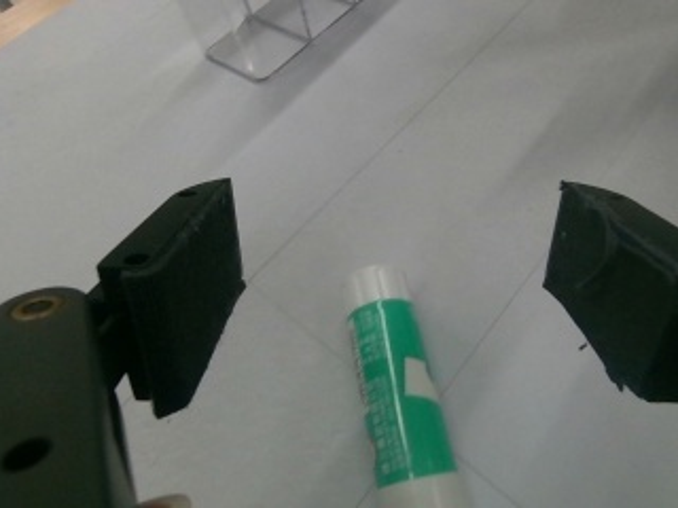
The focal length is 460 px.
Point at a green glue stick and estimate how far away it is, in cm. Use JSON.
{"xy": [416, 470], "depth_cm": 13.0}
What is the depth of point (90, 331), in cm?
6.8
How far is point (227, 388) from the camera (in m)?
0.176
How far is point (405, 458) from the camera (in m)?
0.132
